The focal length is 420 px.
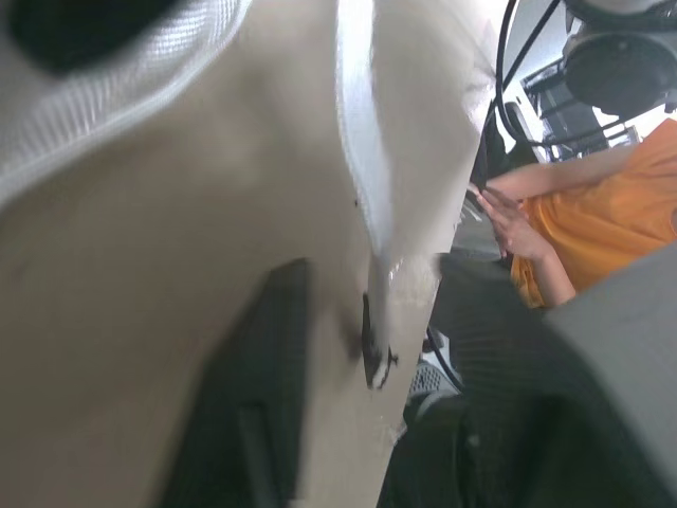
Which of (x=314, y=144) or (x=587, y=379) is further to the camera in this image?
(x=314, y=144)

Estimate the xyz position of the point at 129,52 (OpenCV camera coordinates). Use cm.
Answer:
(-4.6, -4.4, 8.8)

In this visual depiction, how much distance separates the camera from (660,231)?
2.754 ft

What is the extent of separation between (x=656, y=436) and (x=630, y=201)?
881 mm

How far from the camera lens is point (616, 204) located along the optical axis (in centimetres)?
87.8

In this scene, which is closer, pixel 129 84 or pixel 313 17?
pixel 129 84

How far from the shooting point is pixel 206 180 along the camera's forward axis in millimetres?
102

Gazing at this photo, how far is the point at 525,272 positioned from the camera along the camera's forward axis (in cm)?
89.3

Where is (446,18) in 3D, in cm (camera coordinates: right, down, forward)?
(6.8, -15.2, 26.7)

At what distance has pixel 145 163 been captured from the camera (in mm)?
90

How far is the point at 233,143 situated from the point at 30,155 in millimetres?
45

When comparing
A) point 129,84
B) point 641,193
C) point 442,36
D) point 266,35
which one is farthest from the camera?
point 641,193

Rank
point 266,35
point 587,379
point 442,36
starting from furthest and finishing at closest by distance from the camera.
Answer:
point 442,36 > point 266,35 > point 587,379

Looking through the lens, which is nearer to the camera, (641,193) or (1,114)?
(1,114)

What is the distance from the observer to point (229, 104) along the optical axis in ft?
0.364

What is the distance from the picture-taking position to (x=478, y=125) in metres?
0.254

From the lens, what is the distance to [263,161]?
0.116m

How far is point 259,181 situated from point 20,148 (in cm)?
5.2

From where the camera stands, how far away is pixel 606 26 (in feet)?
0.796

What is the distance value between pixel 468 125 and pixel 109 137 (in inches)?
7.90

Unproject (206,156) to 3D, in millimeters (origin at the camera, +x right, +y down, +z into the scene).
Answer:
(-33, -25, 103)

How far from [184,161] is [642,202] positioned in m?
1.014
